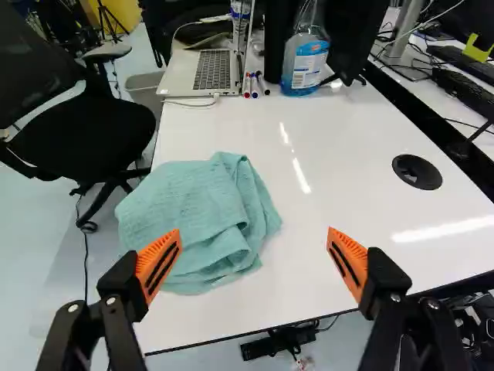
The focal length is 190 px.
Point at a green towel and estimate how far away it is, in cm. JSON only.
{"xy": [214, 199], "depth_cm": 26.1}
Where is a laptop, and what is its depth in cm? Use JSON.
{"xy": [196, 73], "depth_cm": 56.0}
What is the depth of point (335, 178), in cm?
34.0
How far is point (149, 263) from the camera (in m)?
0.129
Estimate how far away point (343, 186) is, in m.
0.330
